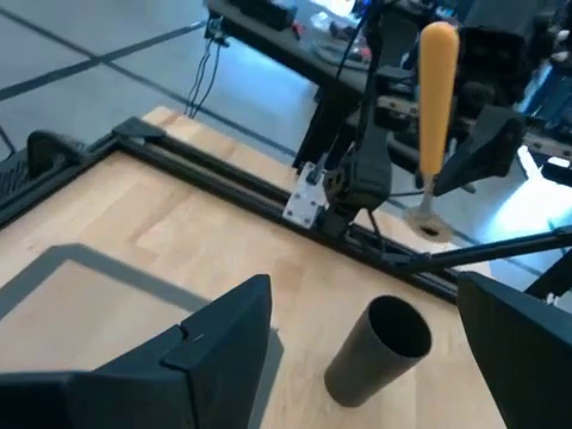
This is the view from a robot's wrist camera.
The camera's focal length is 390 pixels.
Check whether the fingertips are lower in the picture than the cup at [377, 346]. No.
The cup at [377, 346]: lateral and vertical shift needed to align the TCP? Jog 1.5 inches to the right and 7.4 inches down.
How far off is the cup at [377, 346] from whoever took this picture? The camera is 14.7 inches from the cup at [377, 346].
